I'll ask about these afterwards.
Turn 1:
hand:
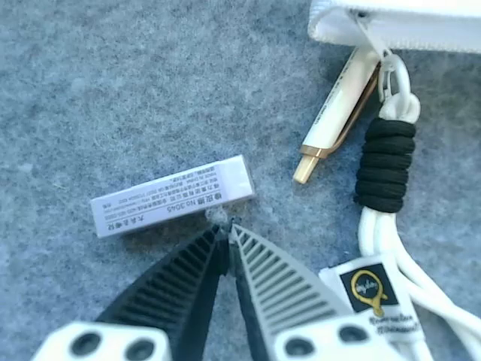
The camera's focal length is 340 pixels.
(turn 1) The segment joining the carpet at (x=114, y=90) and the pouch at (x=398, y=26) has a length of 110 millimeters.
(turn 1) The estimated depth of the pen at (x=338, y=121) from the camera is 126 millimeters.
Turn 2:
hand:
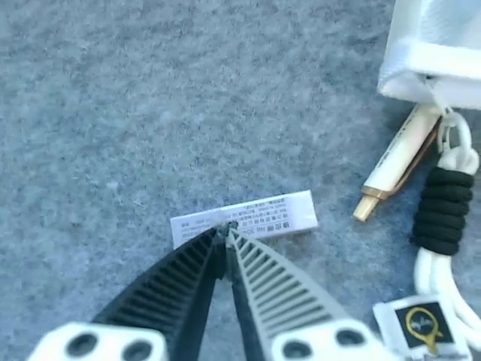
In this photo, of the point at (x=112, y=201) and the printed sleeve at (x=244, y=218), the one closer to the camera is the printed sleeve at (x=244, y=218).
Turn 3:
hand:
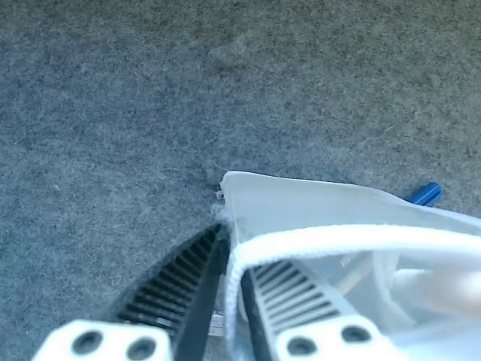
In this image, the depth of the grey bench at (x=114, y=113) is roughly 287 millimeters.
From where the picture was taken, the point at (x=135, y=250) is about 276 millimeters away.
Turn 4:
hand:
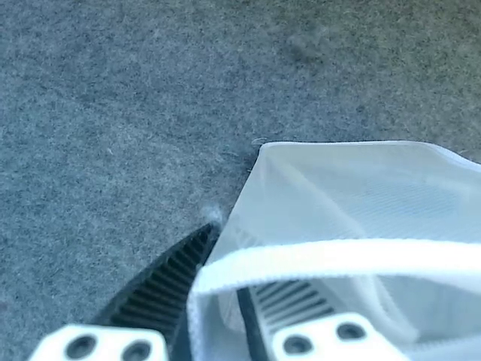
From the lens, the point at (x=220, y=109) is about 284 millimeters away.
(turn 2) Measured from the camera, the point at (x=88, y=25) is 186 millimeters away.
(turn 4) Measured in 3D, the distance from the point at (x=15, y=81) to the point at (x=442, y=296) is 377 millimeters.
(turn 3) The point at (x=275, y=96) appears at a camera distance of 296 millimeters.
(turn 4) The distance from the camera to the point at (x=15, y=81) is 279 millimeters.
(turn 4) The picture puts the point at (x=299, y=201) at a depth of 261 millimeters.
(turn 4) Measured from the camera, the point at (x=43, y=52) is 284 millimeters away.
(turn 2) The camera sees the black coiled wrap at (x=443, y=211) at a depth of 128 millimeters.
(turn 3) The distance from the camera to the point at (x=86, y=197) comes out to 279 millimeters.
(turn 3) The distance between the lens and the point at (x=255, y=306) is 93 millimeters.
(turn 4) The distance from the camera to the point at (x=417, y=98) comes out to 293 millimeters.
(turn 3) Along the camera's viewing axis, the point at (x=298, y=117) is 294 millimeters out.
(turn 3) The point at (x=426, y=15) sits 311 millimeters from the camera.
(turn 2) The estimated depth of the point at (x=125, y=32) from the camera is 182 millimeters.
